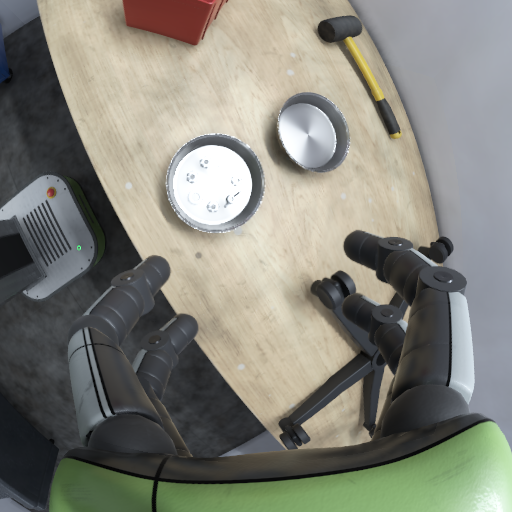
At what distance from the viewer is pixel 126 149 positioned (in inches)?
13.88

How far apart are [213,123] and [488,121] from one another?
1.868 ft

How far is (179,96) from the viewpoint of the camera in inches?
14.31

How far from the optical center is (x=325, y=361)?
0.563 m

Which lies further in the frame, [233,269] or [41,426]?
[41,426]

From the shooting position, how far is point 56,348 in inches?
43.09

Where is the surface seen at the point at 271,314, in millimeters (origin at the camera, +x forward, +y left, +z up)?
(489, -29, -111)

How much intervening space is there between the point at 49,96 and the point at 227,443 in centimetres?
245.0

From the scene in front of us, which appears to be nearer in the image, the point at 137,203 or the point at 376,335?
the point at 376,335

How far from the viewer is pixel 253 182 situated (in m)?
0.417

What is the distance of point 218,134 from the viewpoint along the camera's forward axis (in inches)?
14.18

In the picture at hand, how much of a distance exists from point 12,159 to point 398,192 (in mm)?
1639

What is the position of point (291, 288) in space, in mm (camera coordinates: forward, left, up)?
(495, -67, -62)

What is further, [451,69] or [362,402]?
[362,402]

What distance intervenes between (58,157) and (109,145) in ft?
3.311

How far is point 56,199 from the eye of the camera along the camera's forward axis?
80.8cm

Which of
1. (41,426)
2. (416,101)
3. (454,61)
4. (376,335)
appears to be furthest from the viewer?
(41,426)

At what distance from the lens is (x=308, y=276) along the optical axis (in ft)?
1.652

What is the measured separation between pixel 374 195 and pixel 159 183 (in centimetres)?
43.9

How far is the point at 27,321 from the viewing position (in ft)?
3.328

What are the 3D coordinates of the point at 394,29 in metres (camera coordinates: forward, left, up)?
(0.399, -0.330, 0.540)

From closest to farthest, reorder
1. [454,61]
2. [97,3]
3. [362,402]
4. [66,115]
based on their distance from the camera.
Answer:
[97,3]
[454,61]
[362,402]
[66,115]

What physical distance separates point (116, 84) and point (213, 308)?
41.9 centimetres
